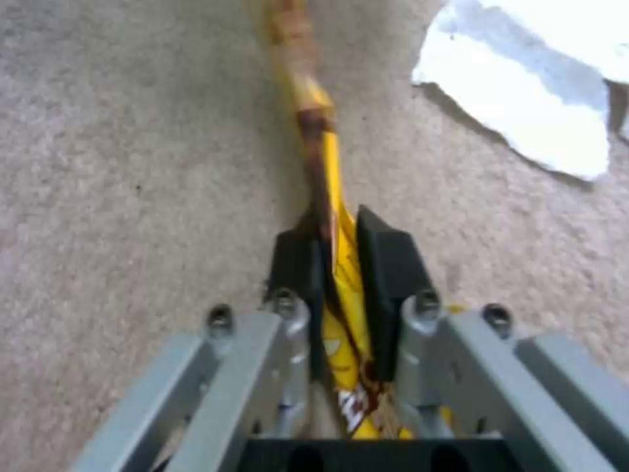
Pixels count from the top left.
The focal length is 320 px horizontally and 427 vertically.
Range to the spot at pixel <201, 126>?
5.7 inches
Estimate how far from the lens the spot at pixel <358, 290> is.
4.3 inches
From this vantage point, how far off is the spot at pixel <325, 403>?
4.3 inches
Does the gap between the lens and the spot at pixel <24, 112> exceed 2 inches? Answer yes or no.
yes
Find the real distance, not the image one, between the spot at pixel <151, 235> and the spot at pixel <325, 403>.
3.2 inches
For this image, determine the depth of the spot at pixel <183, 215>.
5.1 inches
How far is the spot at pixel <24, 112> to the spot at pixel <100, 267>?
2.7 inches
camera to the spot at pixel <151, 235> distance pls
4.9 inches
